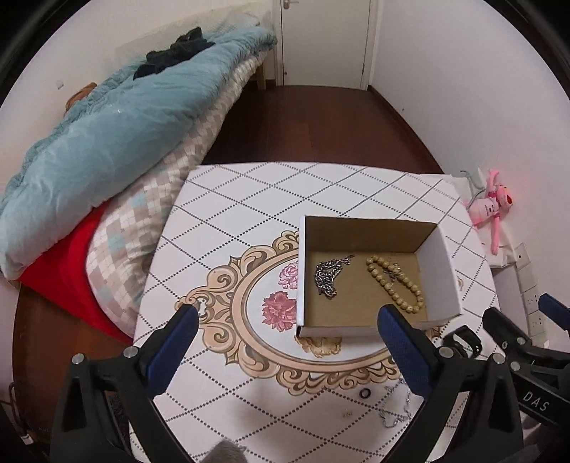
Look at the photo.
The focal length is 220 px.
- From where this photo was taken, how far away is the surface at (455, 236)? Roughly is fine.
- about 30 cm
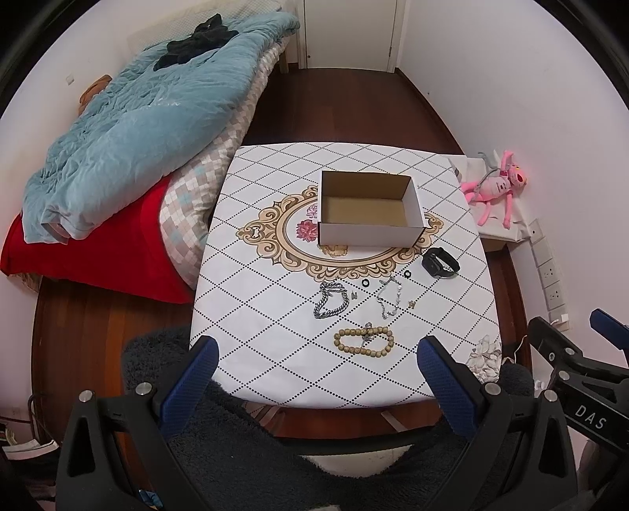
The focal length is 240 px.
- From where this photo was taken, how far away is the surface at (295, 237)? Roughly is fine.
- about 43 cm
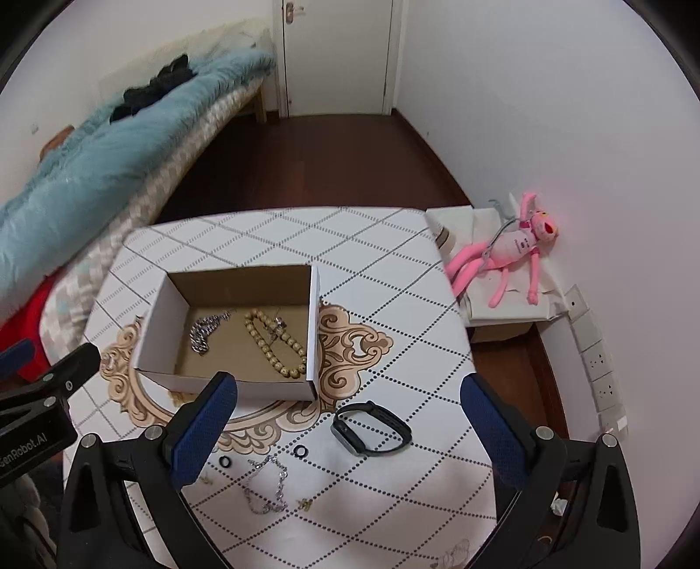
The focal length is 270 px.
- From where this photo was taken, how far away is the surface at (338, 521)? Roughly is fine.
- about 19 cm
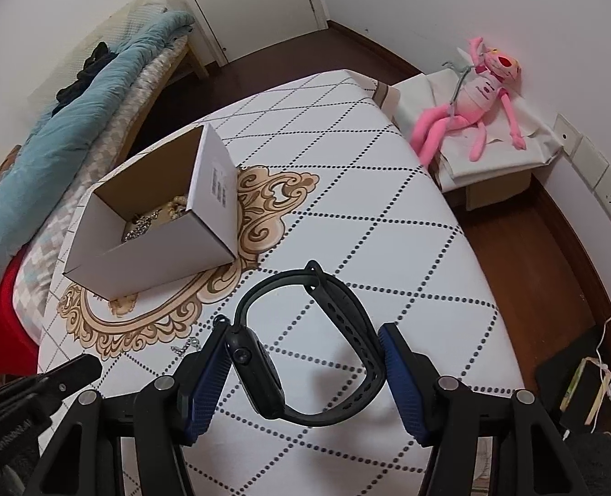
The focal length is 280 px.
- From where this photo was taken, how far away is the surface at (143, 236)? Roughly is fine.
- about 18 cm
